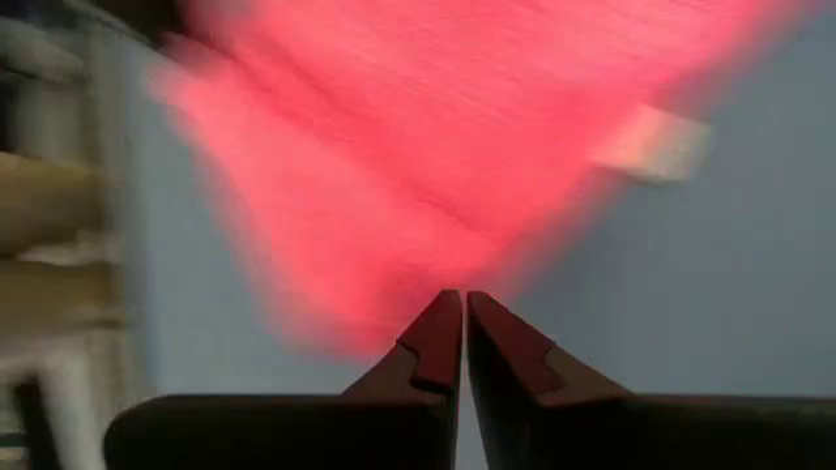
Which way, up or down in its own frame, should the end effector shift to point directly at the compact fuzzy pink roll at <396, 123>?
Shift up.
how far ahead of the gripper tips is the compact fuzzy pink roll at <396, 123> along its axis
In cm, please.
5.7 cm forward.
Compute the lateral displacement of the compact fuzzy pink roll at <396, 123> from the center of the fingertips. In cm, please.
Maybe 1.8 cm to the left.
